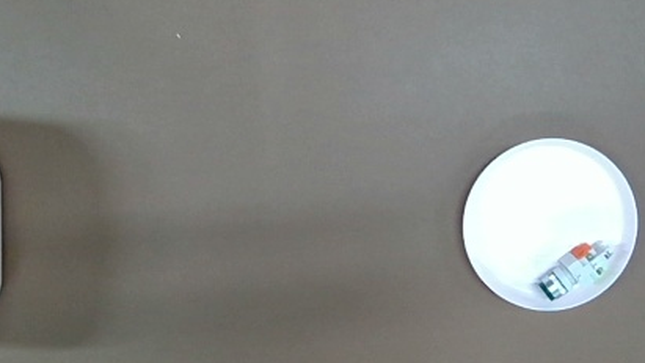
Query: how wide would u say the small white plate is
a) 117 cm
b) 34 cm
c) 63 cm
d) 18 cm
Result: d
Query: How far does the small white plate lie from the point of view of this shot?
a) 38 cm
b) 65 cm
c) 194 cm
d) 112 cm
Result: b
